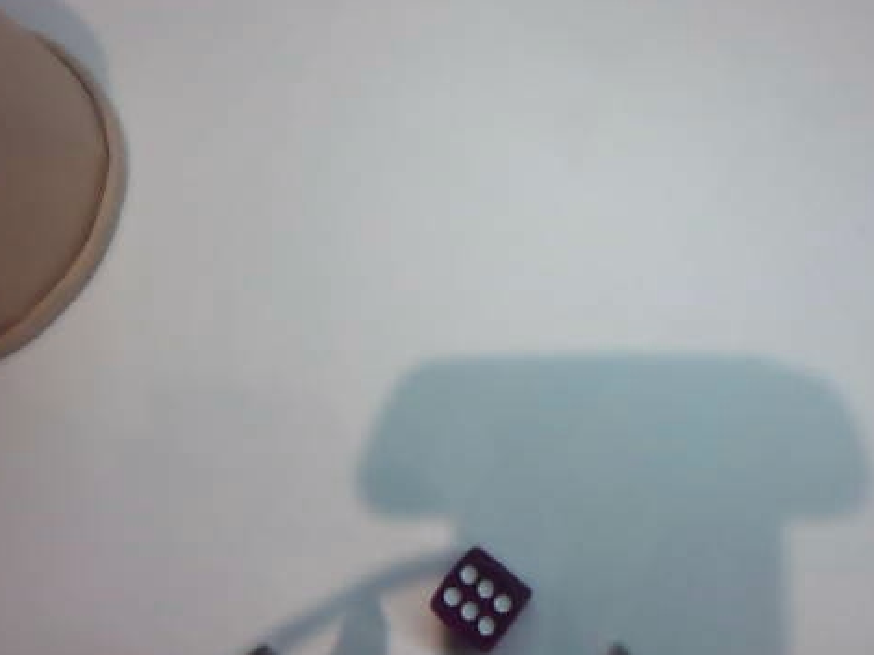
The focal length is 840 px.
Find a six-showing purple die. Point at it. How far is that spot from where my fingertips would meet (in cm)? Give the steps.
Where the fingertips would meet: pixel (441, 645), depth: about 9.6 cm
Six-showing purple die: pixel (478, 598), depth: about 12.7 cm
Forward = object depth - fingertip depth = 12.7 - 9.6 = 3.1 cm
Right of the fingertips: about 0.3 cm
Down from the fingertips: about 0.5 cm
Straight-line distance = sqrt(forward^2 + right^2 + down^2) = sqrt(3.1^2 + 0.3^2 + 0.5^2) = 3.2 cm
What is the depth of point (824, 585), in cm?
13.8
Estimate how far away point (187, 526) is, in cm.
14.5
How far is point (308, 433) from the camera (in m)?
0.15
